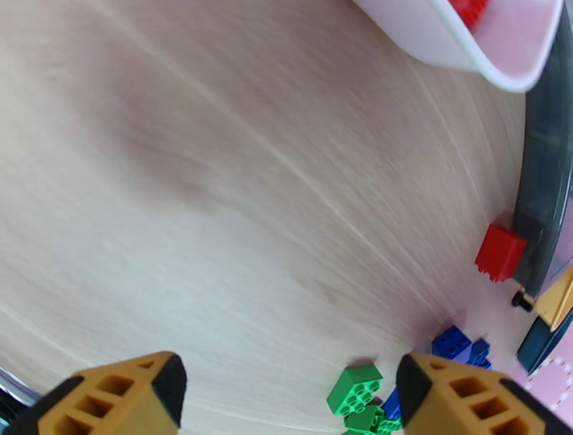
Q1. Knock the square blue brick seen at (452, 345) into the green brick seen at (359, 383): which way does the green brick seen at (359, 383) go on camera, right or left?
A1. left

Q2. To close up the packing gap between the gripper and the green brick seen at (359, 383), which direction should the green brick seen at (359, 383) be pushed, as seen from the camera, left or right?
A2. left

